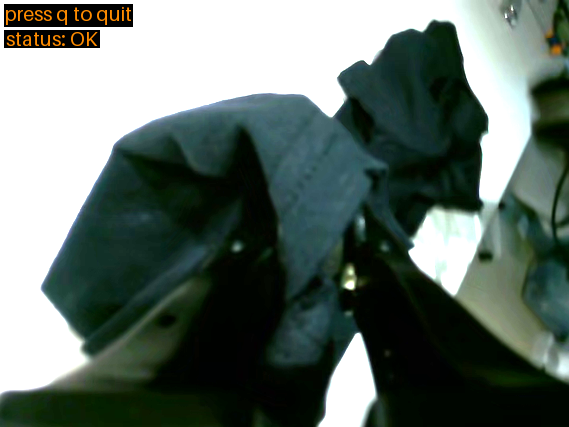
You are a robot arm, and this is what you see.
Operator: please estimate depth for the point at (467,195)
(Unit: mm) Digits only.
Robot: 388
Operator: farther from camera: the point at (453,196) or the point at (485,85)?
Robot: point at (485,85)
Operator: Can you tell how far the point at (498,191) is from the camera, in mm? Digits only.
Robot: 454
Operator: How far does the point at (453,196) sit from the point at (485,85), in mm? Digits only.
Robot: 228
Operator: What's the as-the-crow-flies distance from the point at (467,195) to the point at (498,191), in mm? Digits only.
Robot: 111
